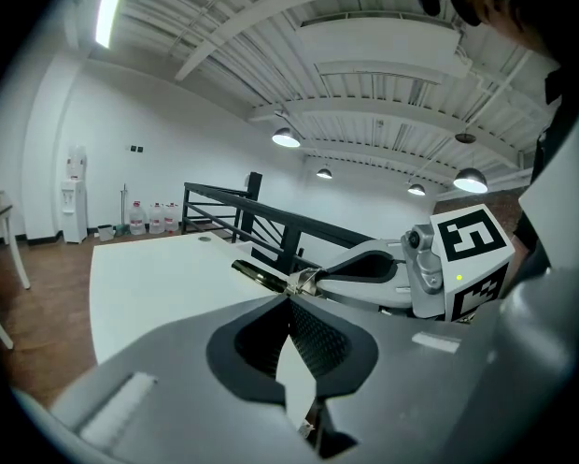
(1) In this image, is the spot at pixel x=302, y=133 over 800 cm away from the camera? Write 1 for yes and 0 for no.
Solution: 0
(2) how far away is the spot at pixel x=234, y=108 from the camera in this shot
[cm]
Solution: It's 232.3 cm away.
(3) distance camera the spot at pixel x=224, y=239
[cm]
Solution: I'd say 207.2 cm.
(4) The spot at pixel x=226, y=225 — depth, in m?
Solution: Roughly 1.015 m.
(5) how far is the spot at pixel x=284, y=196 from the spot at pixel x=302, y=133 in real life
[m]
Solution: I get 2.306 m.
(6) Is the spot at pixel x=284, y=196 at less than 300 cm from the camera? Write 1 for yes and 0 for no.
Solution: 0
